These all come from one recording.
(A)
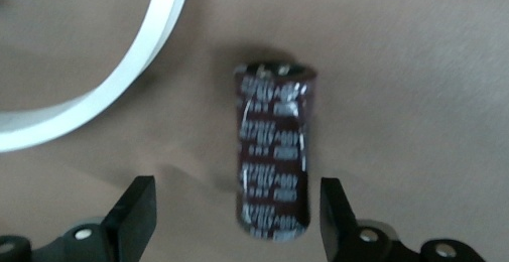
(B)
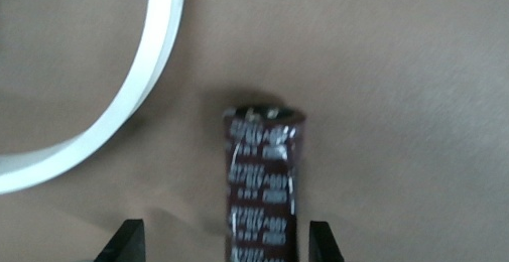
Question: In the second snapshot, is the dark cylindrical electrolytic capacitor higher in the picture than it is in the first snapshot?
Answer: No.

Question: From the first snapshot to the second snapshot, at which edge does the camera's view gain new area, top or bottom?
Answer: Top.

